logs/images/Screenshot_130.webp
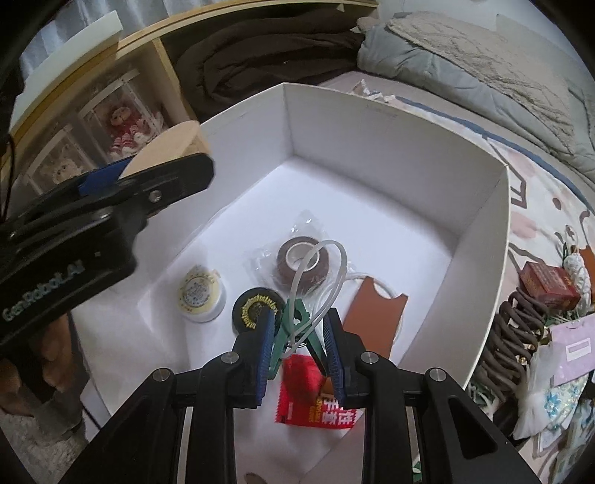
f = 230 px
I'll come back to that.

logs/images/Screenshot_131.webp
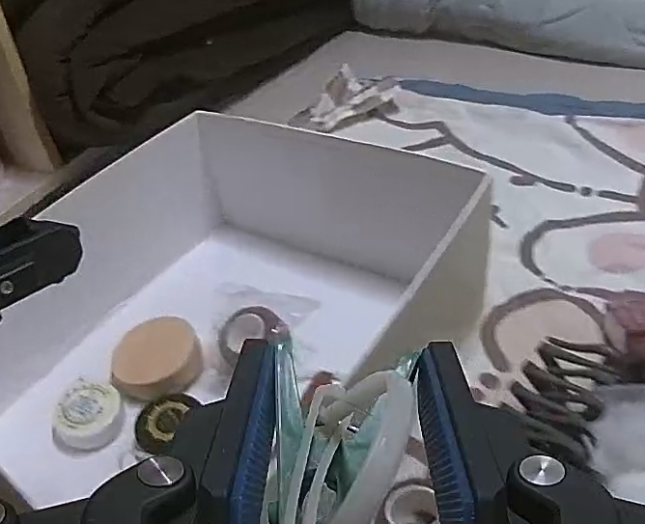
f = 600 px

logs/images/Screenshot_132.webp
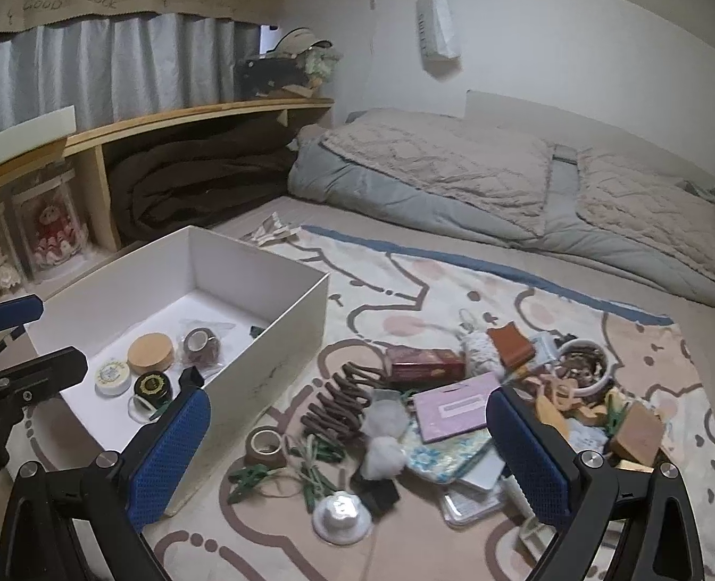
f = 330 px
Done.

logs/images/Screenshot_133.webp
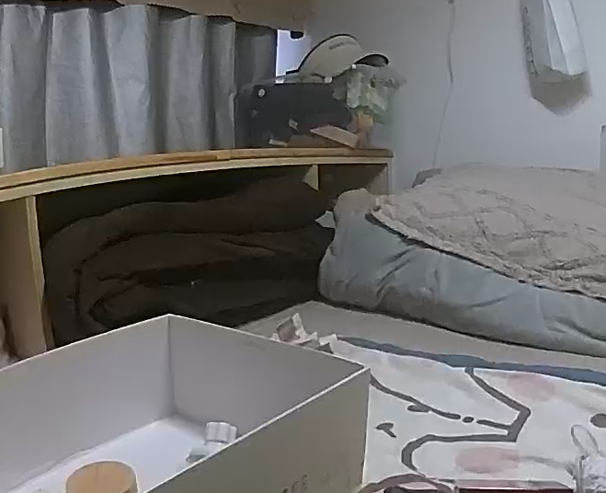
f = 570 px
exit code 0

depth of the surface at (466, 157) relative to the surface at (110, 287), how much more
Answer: 67.7 cm
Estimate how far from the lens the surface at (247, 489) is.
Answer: 34.7 cm
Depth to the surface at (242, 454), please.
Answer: 33.8 cm
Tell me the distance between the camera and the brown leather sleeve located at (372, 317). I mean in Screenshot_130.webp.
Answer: 18.3 cm
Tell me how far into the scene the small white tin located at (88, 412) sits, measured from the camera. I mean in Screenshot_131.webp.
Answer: 37.8 cm
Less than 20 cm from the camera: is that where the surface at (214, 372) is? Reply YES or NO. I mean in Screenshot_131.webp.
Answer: NO
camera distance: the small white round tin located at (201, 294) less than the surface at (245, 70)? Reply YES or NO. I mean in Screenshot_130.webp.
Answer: YES
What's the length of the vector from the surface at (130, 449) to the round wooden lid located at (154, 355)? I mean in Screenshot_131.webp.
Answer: 7.1 cm
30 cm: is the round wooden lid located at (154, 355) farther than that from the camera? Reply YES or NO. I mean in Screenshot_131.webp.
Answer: YES
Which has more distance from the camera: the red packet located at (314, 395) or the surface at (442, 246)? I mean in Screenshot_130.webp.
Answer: the surface at (442, 246)
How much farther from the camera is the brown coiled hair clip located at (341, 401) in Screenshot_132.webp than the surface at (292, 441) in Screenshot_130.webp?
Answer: 17.7 cm
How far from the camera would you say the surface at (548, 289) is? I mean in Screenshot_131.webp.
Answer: 43.0 cm
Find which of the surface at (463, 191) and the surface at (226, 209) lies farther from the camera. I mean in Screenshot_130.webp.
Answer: the surface at (226, 209)
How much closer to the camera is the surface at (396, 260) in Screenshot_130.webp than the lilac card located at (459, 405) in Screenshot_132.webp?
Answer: 9.4 cm
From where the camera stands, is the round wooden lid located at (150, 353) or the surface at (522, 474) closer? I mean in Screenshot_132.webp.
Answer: the surface at (522, 474)
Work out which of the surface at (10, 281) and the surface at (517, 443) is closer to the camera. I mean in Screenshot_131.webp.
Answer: the surface at (517, 443)
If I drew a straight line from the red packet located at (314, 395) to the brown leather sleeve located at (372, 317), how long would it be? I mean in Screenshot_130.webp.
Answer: 8.2 cm
